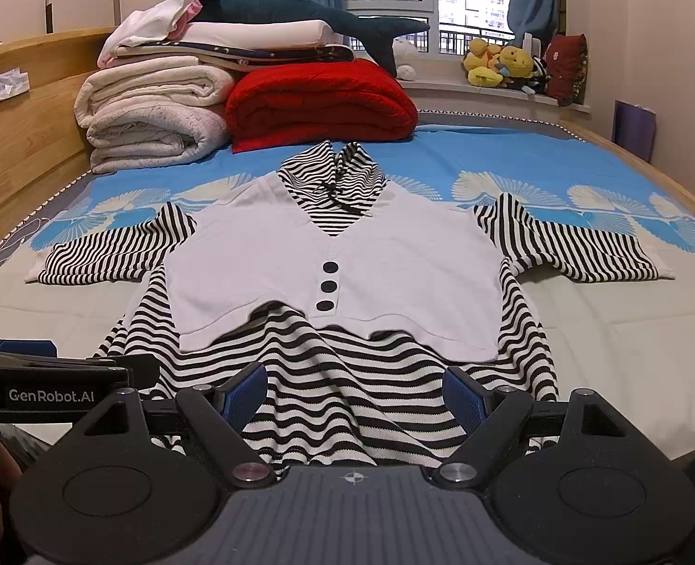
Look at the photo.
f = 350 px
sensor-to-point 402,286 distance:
16.5 inches.
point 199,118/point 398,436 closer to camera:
Point 398,436.
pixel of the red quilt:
321,101
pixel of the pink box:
Not in this picture.
